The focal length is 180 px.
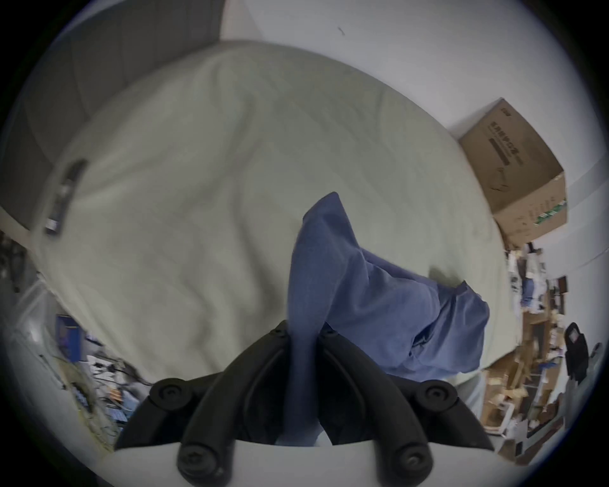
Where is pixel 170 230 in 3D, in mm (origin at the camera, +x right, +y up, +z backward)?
(-157, 16, -173)

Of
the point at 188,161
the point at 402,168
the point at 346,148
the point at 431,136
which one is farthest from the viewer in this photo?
the point at 431,136

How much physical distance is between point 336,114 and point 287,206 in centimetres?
28.3

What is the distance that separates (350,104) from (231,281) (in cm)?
49.8

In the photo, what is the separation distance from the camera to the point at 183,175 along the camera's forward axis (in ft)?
0.645

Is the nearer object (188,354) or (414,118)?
(188,354)

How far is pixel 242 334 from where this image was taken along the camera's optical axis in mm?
163

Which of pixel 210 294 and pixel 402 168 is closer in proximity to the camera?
pixel 210 294

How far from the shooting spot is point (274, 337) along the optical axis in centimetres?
8.6

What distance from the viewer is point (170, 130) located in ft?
0.695

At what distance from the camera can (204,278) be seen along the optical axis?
0.170 meters

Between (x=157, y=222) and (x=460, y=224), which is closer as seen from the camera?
(x=157, y=222)

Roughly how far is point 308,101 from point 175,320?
46.3 cm

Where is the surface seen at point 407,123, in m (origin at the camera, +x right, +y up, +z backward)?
(0.350, 0.412, -0.459)

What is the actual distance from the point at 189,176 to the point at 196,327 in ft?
0.615

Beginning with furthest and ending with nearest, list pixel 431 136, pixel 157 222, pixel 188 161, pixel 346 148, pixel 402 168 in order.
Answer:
1. pixel 431 136
2. pixel 402 168
3. pixel 346 148
4. pixel 188 161
5. pixel 157 222

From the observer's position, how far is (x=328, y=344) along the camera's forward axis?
78mm

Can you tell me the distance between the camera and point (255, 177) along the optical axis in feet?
0.738

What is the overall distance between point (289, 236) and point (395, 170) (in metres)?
0.271

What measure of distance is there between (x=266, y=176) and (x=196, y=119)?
193mm

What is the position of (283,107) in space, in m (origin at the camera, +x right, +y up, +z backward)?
(-0.043, 0.273, -0.293)

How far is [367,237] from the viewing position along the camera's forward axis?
24.3 centimetres

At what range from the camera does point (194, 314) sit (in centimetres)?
15.5
